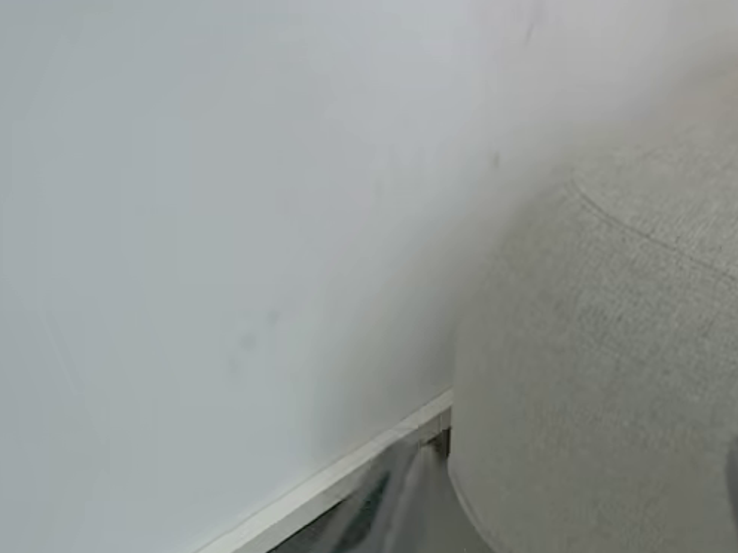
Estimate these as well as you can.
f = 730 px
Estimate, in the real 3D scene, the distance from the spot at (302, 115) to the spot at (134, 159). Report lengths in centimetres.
8.5 centimetres
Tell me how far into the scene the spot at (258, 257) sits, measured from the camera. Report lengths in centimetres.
41.3 centimetres
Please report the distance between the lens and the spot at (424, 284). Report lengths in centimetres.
51.4 centimetres
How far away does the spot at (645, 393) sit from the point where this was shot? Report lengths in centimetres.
29.4 centimetres
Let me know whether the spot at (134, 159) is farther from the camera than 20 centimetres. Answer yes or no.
Yes
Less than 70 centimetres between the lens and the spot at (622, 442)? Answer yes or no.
Yes
